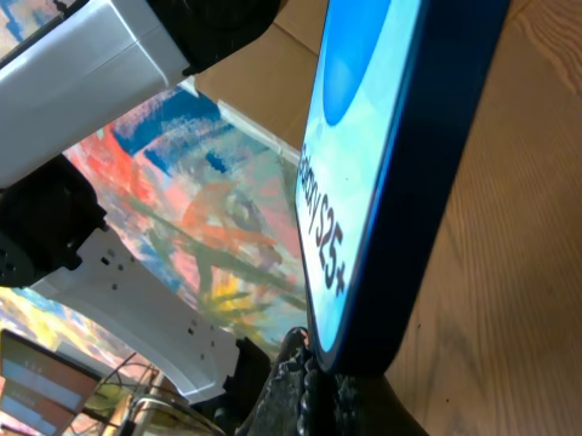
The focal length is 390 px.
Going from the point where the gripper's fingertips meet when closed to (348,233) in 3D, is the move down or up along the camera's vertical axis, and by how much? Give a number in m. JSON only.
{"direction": "up", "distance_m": 0.032}

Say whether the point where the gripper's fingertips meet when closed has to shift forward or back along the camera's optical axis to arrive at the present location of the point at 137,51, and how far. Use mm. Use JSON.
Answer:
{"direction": "forward", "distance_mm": 113}

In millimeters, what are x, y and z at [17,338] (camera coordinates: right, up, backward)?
(-949, -420, -1414)

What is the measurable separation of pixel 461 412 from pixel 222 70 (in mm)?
714

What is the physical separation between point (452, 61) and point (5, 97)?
0.884 feet

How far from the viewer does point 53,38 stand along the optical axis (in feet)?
0.692

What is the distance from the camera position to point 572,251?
1.031 ft

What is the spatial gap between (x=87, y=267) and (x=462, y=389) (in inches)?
13.20

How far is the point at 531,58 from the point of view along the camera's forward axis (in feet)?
1.691

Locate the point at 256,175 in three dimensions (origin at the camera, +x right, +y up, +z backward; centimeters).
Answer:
(-8.1, 10.4, -95.5)

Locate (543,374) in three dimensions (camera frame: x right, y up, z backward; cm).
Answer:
(19.0, -11.8, -28.4)

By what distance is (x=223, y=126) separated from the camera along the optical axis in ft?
2.912

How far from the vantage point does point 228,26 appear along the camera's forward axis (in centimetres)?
19.5

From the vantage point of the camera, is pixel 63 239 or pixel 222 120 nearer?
pixel 63 239

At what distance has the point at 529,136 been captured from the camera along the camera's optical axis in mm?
437

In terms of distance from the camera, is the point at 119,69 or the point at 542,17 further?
the point at 542,17

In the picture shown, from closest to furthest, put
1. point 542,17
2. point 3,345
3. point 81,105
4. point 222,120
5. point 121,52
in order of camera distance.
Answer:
1. point 121,52
2. point 81,105
3. point 542,17
4. point 222,120
5. point 3,345

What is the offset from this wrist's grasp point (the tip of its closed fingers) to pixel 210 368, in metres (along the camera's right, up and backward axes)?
(-0.083, -0.113, -0.294)

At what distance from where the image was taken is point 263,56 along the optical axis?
0.761 meters

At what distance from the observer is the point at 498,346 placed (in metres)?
0.329

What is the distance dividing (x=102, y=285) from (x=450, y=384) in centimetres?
31.8

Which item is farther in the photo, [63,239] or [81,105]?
[63,239]

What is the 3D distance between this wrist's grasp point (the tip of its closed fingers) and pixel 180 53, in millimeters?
177

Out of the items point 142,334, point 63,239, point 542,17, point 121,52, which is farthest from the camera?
point 542,17

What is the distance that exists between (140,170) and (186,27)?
2.880 ft

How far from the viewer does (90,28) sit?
0.667ft

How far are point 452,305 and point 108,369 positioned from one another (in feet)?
4.837
